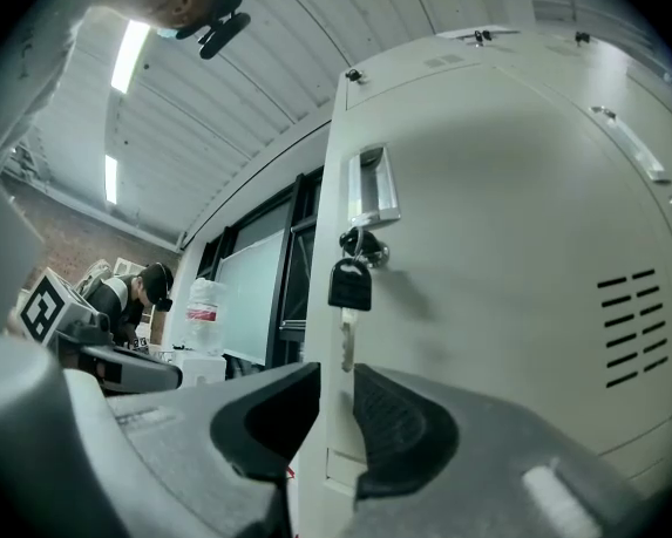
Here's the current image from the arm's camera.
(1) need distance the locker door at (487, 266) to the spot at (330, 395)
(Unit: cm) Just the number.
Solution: 13.9
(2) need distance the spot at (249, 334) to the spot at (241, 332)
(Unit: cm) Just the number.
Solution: 16.6
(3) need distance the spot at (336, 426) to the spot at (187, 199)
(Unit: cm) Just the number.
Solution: 362.1
